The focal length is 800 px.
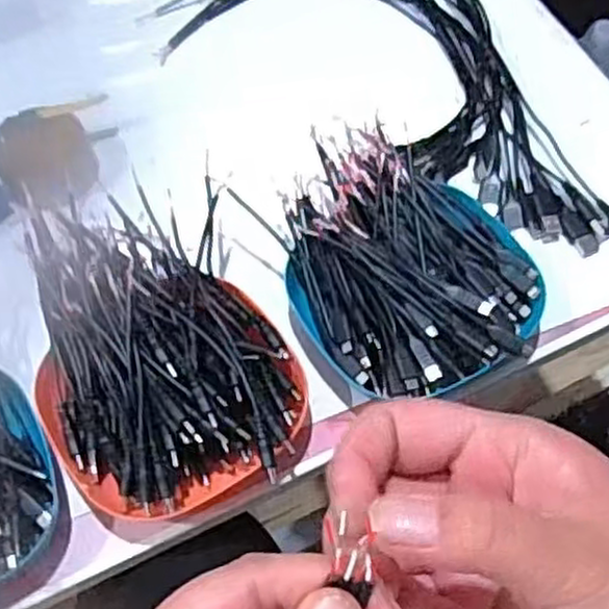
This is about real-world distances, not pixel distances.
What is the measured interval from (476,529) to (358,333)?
27.9cm

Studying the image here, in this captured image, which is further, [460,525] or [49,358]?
[49,358]

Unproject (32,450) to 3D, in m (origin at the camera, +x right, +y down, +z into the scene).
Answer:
(-0.149, 0.083, 0.451)

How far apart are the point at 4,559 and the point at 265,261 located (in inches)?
9.53

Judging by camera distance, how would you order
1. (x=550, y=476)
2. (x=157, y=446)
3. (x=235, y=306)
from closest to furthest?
1. (x=550, y=476)
2. (x=157, y=446)
3. (x=235, y=306)

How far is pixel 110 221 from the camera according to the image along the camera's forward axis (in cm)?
49.1

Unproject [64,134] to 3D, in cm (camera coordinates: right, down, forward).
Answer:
(-16.0, -10.9, 58.6)

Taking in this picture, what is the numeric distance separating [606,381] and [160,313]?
1.823 feet

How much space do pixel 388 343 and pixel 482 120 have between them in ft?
0.67

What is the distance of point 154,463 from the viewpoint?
42.7cm

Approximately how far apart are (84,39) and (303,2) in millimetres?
168

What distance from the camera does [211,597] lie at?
194 mm

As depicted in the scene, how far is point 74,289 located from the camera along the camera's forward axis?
464 millimetres

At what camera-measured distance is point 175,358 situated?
44.0 cm

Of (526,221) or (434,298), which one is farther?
(526,221)

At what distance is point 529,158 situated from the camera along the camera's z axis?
555 mm

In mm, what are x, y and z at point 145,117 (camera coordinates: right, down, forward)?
(-111, -129, 619)

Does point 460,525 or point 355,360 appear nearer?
point 460,525

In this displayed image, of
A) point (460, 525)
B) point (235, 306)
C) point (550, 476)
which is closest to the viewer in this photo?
point (460, 525)

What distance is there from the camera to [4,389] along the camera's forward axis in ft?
1.53

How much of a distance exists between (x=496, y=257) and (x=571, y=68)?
0.21m

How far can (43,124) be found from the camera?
1.917ft

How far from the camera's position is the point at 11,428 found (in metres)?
0.46
